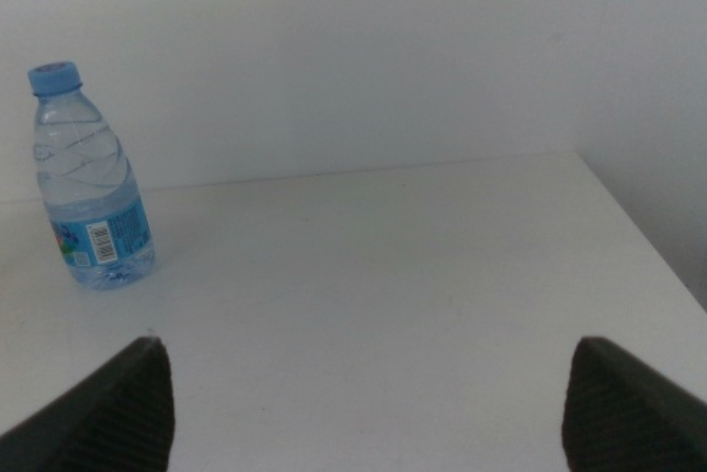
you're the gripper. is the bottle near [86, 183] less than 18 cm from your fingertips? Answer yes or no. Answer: no
